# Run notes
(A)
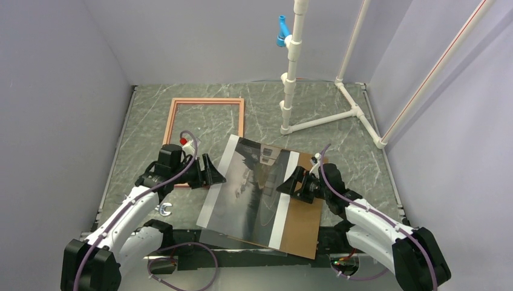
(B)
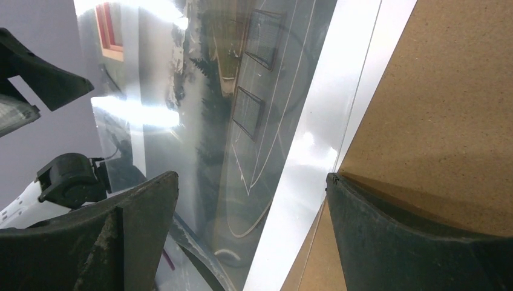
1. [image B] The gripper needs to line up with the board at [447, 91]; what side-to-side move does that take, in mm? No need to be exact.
right by 75
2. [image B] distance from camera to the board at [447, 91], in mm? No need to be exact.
96
